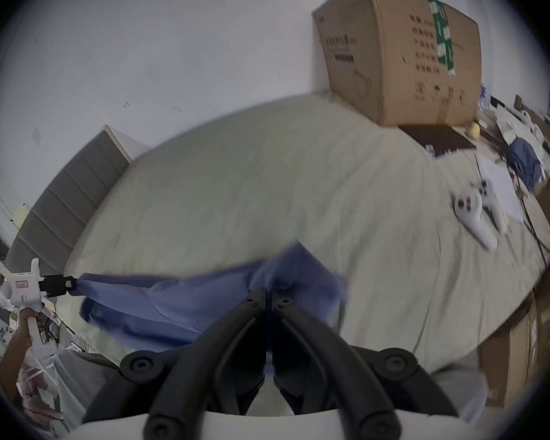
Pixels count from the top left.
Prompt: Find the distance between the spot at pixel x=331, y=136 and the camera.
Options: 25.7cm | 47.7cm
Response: 47.7cm

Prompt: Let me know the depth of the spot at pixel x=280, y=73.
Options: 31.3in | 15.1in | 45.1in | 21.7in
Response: 31.3in

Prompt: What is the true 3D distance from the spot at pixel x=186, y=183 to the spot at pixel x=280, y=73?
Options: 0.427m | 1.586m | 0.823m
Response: 0.823m

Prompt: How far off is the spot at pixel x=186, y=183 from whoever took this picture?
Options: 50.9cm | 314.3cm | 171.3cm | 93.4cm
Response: 50.9cm

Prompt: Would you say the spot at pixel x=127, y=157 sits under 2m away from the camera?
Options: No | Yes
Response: Yes

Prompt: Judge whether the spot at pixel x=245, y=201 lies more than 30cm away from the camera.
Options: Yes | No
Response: Yes

